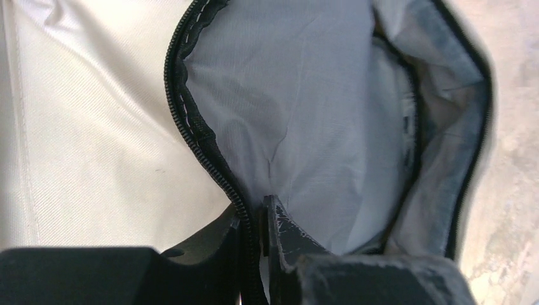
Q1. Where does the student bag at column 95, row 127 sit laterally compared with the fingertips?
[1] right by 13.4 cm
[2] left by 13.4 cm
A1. 2

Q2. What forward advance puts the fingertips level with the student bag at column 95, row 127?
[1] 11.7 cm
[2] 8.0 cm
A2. 2

